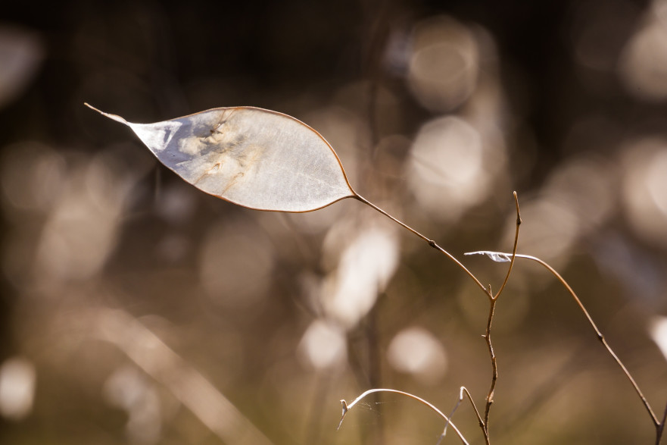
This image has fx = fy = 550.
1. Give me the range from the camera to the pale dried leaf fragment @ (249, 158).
11 centimeters
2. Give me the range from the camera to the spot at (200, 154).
11 centimeters
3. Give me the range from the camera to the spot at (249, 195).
11 centimeters
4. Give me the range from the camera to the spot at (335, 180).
11 centimeters
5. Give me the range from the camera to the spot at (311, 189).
11 centimeters
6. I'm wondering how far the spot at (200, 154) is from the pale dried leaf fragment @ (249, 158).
1 centimeter
